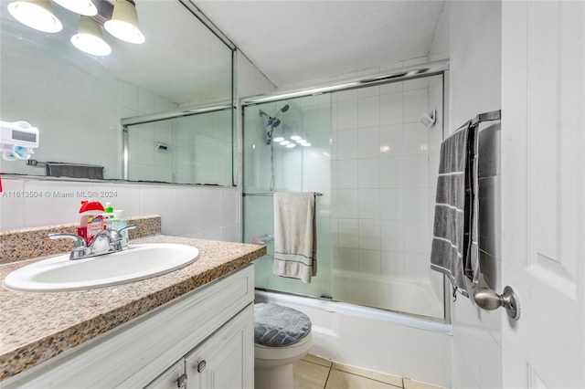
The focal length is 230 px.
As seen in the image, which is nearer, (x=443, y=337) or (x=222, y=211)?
(x=443, y=337)

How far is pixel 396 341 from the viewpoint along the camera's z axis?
4.25 feet

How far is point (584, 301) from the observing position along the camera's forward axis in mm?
276

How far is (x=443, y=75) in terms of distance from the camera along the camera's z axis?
1319 mm

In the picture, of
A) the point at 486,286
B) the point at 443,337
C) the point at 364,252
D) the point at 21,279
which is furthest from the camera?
the point at 364,252

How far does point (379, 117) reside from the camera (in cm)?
218

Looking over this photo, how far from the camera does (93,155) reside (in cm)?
90

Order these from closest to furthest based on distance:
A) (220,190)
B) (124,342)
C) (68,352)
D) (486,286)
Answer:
(68,352)
(124,342)
(486,286)
(220,190)

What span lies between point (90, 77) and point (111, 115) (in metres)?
0.15

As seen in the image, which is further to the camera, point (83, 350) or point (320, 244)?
point (320, 244)

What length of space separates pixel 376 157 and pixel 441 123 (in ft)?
2.58

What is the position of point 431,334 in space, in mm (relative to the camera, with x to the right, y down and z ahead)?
(760, 765, 1232)

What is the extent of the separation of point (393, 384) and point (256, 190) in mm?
1498

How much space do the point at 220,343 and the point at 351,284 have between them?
70.3 inches

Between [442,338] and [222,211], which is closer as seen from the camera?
[442,338]

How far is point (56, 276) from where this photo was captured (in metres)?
0.62

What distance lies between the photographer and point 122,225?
2.83 ft

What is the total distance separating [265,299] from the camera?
1660 millimetres

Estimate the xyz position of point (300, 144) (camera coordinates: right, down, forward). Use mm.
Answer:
(59, -376, 1704)

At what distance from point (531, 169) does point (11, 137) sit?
1.24 metres

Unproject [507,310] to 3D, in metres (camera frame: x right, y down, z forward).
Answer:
(0.42, 0.23, 0.44)

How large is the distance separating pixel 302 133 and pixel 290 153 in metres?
0.17

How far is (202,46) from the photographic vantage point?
1531mm
